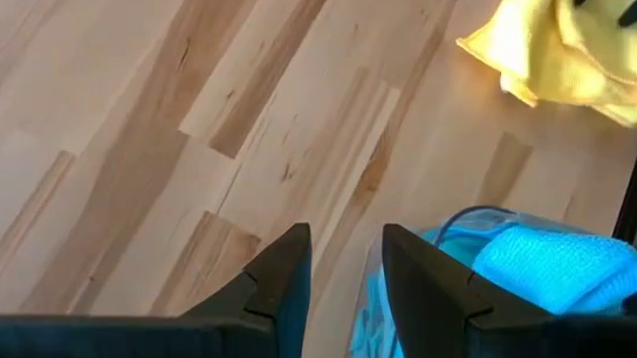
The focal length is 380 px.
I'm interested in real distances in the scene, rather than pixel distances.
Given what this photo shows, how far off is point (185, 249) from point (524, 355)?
0.788ft

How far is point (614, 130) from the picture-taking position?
0.35 meters

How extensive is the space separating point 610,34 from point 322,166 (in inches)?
10.51

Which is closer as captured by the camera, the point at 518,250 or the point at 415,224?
the point at 518,250

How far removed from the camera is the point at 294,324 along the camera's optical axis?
0.07 metres

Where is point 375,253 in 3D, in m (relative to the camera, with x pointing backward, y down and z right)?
(-0.285, 0.056, 0.042)

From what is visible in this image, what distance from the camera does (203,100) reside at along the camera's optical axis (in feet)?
0.88

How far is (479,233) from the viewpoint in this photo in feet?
0.67

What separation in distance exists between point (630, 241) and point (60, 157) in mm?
460

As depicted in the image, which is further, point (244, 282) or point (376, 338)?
point (376, 338)

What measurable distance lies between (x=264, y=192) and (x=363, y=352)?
13.7 centimetres

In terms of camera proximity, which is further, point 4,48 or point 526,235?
point 4,48

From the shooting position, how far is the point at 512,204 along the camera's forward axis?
315 millimetres

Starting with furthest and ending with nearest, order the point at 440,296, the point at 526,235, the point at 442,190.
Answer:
the point at 442,190 > the point at 526,235 > the point at 440,296

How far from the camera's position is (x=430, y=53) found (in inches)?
12.30

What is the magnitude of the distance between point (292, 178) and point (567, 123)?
0.25 metres

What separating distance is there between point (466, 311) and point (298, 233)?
0.156 ft

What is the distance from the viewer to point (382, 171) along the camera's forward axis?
293mm

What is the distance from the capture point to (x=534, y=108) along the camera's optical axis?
13.00 inches

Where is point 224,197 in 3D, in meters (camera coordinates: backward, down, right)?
(-0.265, 0.013, -0.066)

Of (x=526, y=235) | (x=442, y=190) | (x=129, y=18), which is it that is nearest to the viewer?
(x=526, y=235)

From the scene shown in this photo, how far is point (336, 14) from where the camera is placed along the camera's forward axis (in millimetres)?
298

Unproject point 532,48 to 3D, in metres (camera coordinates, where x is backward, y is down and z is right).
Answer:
(-0.292, -0.101, 0.166)
